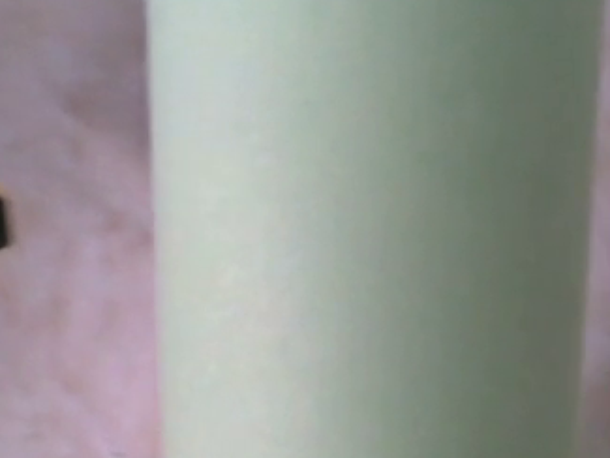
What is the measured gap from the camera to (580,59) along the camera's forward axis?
0.06 metres

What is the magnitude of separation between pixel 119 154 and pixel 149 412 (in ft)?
0.44

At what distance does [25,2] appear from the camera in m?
0.49

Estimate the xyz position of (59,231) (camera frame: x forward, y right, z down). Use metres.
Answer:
(0.396, -0.128, 0.002)

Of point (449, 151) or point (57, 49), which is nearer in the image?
point (449, 151)

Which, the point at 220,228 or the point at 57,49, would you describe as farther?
the point at 57,49

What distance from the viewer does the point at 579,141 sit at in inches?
2.18

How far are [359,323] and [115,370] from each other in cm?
30.4

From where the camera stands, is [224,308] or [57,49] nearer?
[224,308]

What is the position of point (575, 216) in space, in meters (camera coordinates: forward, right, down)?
(0.055, 0.021, -0.001)

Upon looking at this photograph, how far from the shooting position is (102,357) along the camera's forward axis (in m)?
0.34

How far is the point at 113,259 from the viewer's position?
357mm

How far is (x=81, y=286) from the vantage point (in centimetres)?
36.9

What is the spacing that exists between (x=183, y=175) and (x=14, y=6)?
1.631ft

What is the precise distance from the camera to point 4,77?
484 mm

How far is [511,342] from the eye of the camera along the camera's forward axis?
52mm

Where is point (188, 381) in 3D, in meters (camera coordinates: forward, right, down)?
(0.056, -0.009, 0.012)

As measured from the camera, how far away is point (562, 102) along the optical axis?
0.176 ft

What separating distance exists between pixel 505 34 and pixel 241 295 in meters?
0.03

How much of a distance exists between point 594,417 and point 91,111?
30.7 centimetres
